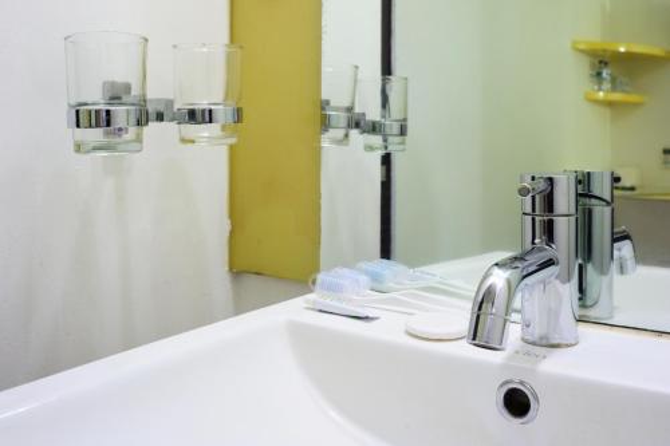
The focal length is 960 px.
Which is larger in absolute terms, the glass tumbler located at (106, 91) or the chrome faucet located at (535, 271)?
the chrome faucet
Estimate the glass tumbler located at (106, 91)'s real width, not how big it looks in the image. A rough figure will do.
7 centimeters
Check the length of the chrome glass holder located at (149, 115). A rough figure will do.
16 centimeters
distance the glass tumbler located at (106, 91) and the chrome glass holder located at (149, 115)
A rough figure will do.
7 centimeters
